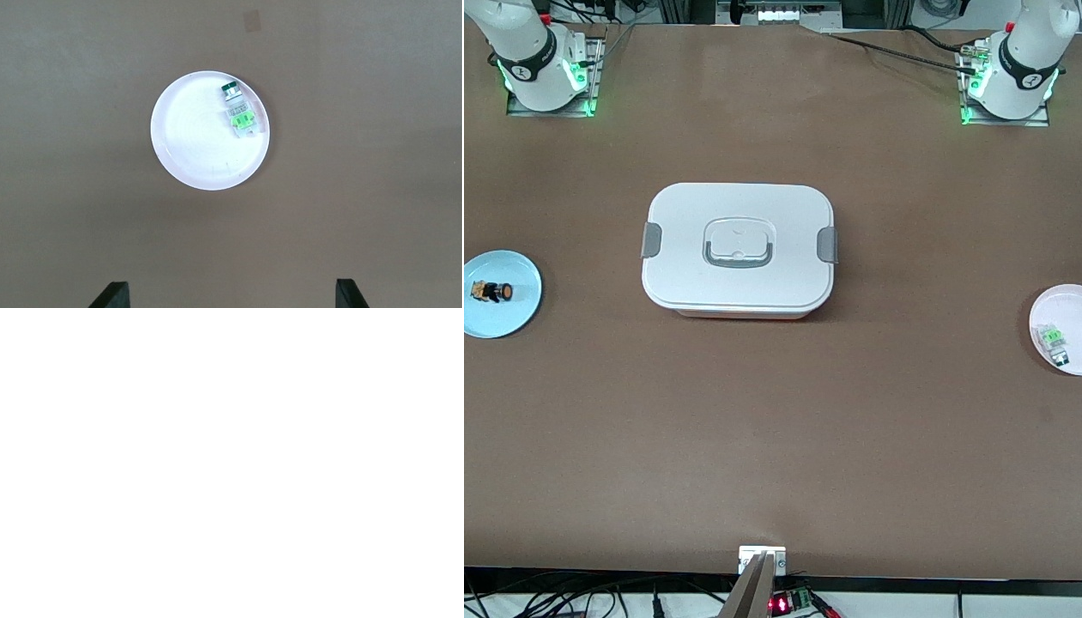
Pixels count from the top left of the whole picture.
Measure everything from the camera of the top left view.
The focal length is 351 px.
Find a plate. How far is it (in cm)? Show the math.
Location: (192, 148)
Endpoints: (150, 130), (270, 130)
Size in the image = 270 - 150 = 120 px
Real size ~ 18.6 cm
Distance from the camera = focal length * real size / size in the image = 351 * 18.6 / 120 = 54.4 cm
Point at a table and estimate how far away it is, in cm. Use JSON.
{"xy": [233, 297], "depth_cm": 61.6}
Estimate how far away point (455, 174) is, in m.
0.546
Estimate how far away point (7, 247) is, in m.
0.624
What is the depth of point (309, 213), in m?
0.574
